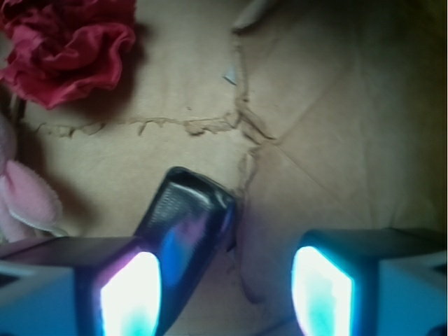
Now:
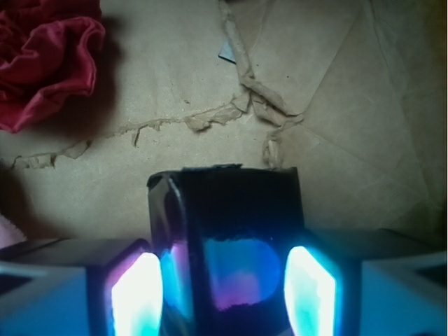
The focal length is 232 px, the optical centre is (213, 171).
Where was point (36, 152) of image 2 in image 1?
[59, 123]
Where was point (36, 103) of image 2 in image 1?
[70, 91]
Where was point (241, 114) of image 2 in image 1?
[231, 128]
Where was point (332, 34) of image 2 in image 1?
[321, 78]
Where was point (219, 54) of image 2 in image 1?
[224, 75]
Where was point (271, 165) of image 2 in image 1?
[244, 175]
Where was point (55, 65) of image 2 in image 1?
[89, 61]
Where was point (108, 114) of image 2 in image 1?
[124, 105]
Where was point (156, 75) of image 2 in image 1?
[169, 81]
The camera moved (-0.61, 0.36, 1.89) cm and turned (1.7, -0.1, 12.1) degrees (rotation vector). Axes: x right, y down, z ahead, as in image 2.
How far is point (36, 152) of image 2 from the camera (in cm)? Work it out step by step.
Match in image 1: (59, 123)
Lens distortion: too large to triangulate
Depth ≈ 8.7 cm
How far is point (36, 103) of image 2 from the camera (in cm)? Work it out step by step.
Match in image 1: (70, 91)
Lens distortion: too large to triangulate
Depth ≈ 5.8 cm
